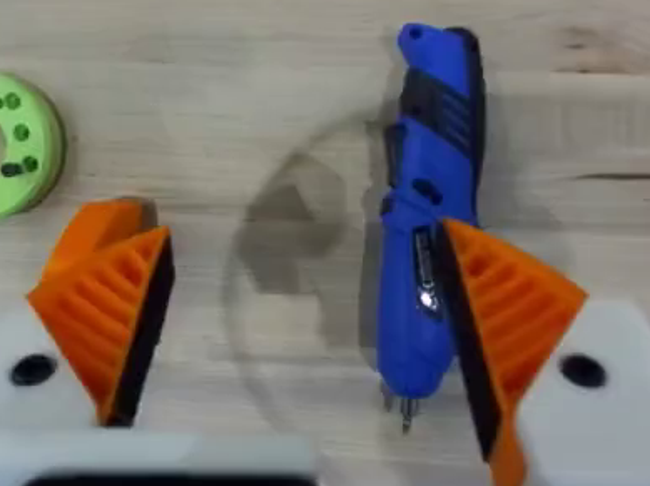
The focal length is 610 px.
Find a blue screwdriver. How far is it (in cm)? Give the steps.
Location: (436, 136)
Edges: (410, 427), (443, 31)
Span in the image = sqrt((443 - 410)**2 + (427 - 31)**2) = 397 px
Real span ~ 22.3 cm
Depth = focal length * real span / span in the image = 610 * 22.3 / 397 = 34.3 cm
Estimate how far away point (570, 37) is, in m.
0.354
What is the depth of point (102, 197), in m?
0.380
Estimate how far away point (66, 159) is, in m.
0.380
